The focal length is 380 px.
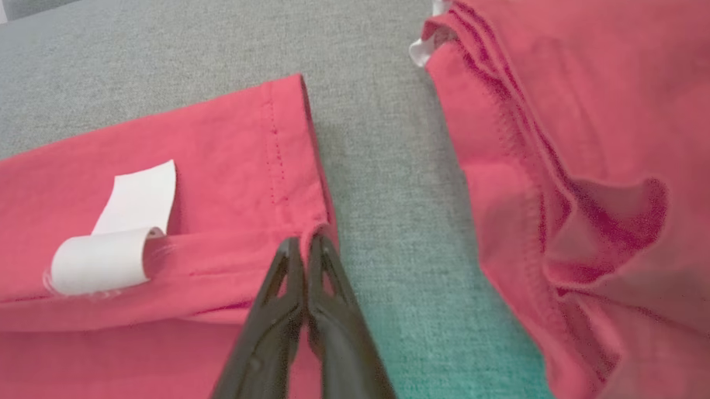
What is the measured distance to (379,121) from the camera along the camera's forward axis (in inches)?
6.18

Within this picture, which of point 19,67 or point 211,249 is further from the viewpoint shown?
point 19,67

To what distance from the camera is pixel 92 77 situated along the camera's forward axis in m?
0.189

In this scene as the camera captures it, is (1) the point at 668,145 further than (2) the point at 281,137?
No

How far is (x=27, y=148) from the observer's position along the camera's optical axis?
165mm

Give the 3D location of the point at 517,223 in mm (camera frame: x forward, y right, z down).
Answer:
(101, 40, 6)

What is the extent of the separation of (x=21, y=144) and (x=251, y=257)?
0.503 feet

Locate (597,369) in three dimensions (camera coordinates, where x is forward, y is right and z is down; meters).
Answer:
(0.088, 0.053, 0.038)

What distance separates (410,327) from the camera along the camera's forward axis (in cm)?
11.8

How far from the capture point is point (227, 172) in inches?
5.10

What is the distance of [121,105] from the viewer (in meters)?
0.174

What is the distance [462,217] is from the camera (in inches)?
5.30

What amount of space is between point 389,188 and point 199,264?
0.234 ft

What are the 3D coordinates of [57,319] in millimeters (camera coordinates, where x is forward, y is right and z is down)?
(101, -89, 36)

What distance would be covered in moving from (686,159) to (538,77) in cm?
3.6

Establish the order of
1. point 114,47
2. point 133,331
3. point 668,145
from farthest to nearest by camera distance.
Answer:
point 114,47 → point 133,331 → point 668,145

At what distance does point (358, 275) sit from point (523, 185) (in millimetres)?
55

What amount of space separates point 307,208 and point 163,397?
73 mm

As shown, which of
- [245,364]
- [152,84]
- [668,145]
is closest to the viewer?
[245,364]

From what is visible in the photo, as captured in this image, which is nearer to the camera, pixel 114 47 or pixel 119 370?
pixel 119 370

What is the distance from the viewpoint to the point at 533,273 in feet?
0.325

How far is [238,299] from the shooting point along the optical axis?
101mm

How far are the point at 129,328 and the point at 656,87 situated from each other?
6.50 inches
